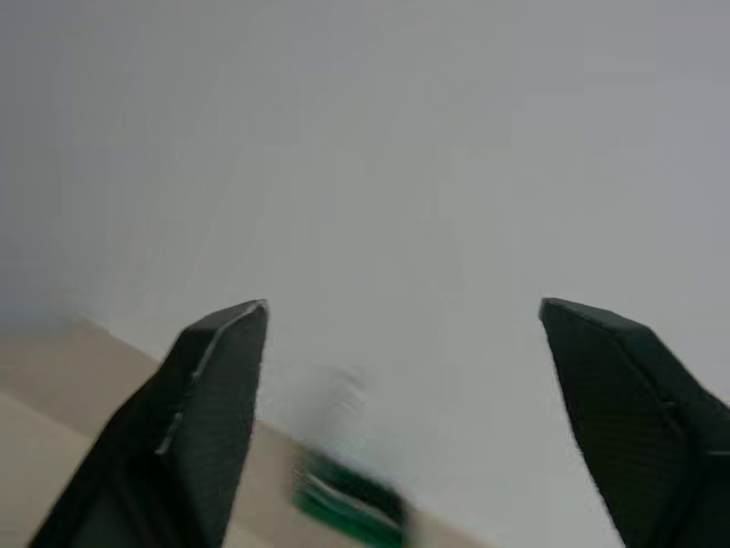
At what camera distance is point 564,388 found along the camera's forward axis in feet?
0.306

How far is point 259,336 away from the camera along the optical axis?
10.1 cm

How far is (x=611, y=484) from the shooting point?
74mm

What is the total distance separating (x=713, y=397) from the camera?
0.062 meters

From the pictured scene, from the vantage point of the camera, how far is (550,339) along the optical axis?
0.333 ft

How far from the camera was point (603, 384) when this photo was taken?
0.076 m

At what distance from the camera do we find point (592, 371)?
81 millimetres

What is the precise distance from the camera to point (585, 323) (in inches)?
3.30

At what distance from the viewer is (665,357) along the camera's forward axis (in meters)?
0.069
